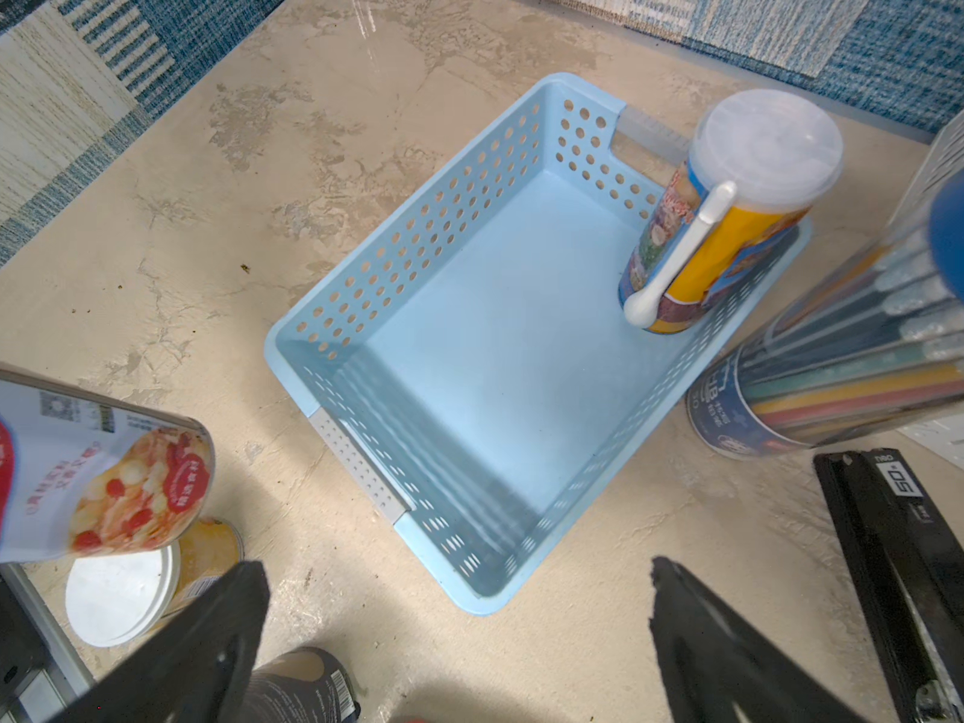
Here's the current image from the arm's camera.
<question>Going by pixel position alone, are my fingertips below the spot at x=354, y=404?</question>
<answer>yes</answer>
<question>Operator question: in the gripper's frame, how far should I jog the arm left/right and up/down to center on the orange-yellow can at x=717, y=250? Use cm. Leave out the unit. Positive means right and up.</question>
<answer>+14.3, +3.7</answer>
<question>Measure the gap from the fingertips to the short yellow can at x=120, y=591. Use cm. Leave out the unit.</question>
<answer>25.5</answer>
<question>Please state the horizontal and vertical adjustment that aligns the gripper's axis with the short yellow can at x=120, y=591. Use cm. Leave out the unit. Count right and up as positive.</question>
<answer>-19.8, -13.2</answer>
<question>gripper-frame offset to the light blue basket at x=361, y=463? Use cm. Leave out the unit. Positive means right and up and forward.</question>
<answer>-5.6, -6.7, +12.2</answer>
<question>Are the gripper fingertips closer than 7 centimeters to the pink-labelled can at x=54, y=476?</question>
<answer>no</answer>
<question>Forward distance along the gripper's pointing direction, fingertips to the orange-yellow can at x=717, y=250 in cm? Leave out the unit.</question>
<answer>16.6</answer>
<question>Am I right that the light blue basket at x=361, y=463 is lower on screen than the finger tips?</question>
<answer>no</answer>
